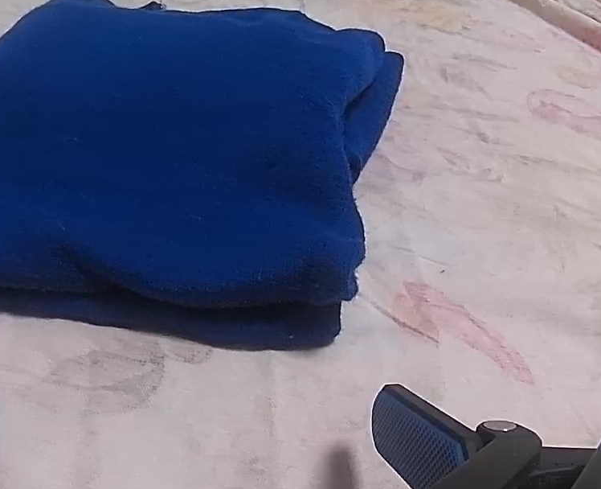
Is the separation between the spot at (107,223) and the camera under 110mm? no
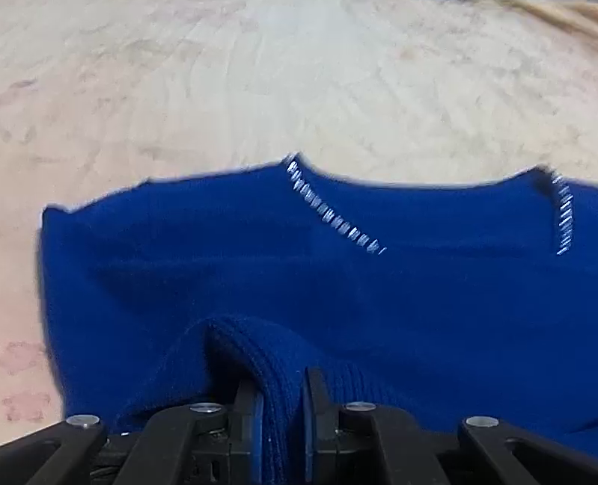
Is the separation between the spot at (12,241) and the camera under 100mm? no
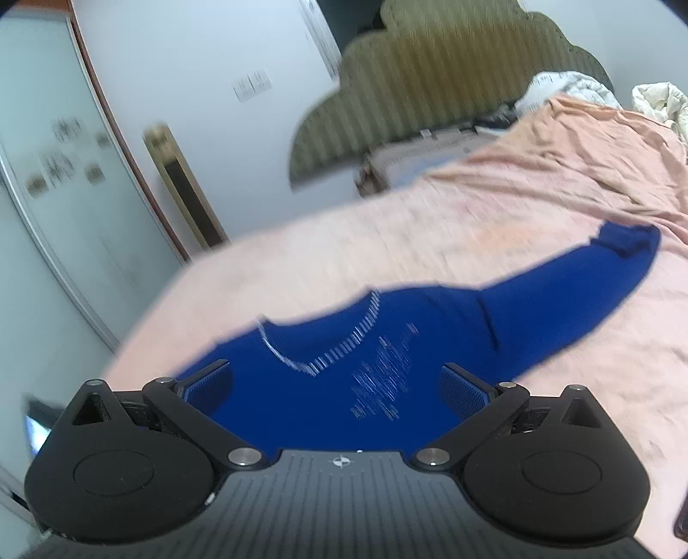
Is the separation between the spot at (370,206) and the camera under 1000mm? yes
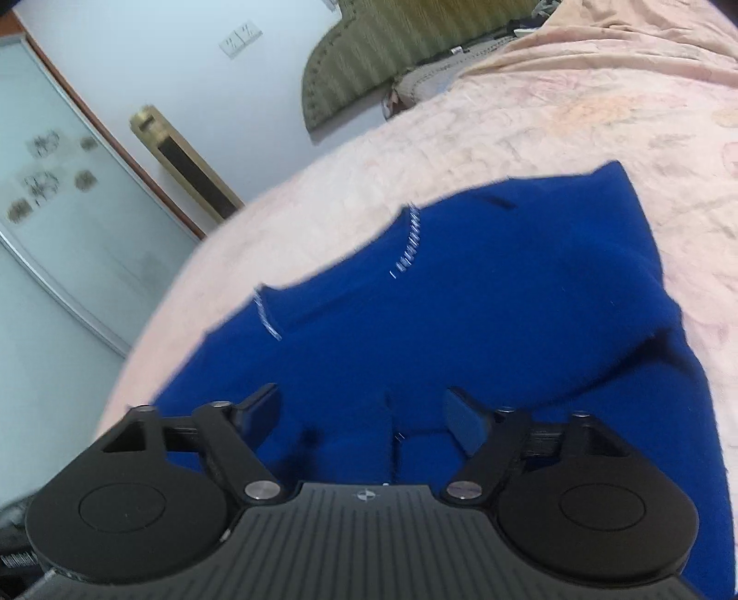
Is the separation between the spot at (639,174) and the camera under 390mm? yes
